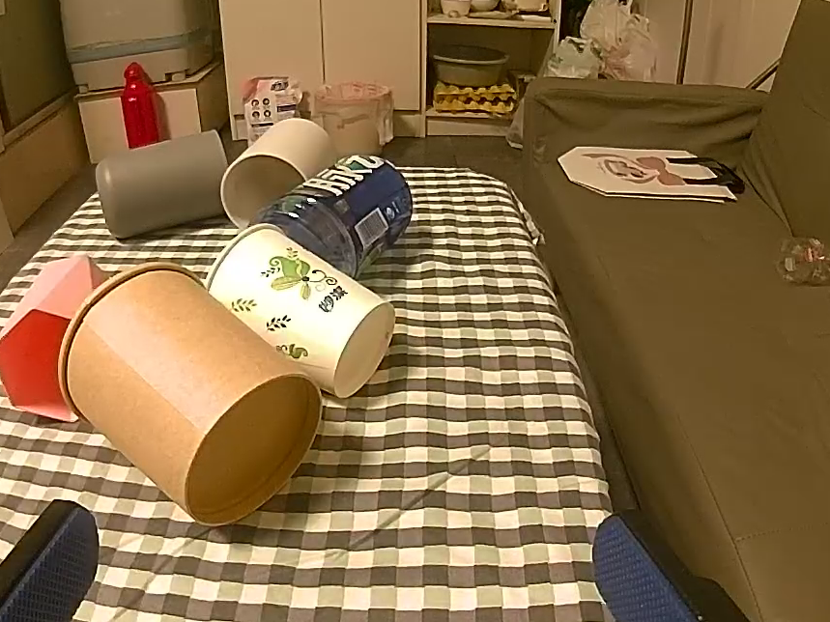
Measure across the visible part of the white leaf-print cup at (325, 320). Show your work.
Physical span ≈ 9.4 cm
Endpoints: (234, 242), (377, 365)
Span in pixels = √((377 - 234)² + (365 - 242)²) = 189 px
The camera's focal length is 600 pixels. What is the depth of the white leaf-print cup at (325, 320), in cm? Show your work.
Depth = focal length · physical span / span in pixels = 600 · 9.4 / 189 = 29.8 cm
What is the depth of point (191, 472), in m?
0.20
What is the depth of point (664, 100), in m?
1.04
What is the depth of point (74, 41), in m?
1.75
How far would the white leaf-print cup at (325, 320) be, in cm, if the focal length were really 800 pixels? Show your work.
Depth = focal length · physical span / span in pixels = 800 · 9.4 / 189 = 39.8 cm
